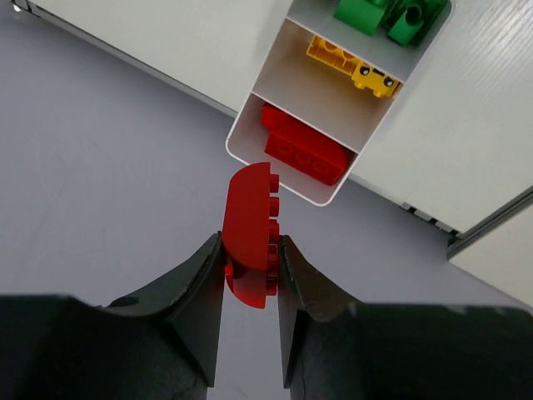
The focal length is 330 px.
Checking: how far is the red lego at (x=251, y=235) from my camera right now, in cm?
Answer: 13.2 cm.
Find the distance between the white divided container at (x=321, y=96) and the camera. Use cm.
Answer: Close to 26.0 cm.
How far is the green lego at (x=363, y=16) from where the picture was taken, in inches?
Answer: Around 9.0 in.
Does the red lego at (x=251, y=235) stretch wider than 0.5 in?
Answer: yes
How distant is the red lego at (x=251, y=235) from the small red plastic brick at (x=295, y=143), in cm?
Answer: approx 13.0 cm
